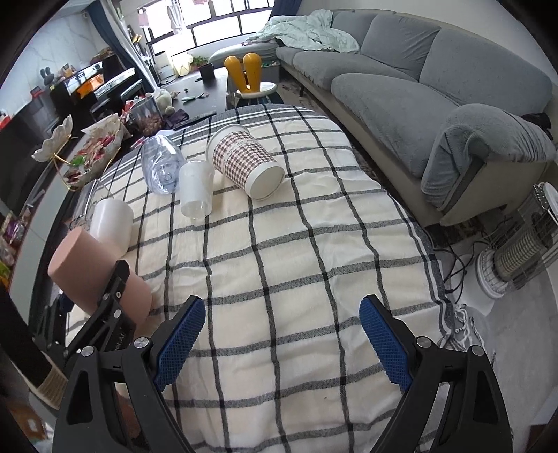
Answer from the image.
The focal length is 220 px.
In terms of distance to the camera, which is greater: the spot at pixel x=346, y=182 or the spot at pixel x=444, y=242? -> The spot at pixel x=444, y=242.
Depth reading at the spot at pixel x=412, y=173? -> About 53.4 cm.
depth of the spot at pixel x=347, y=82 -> About 72.0 cm.
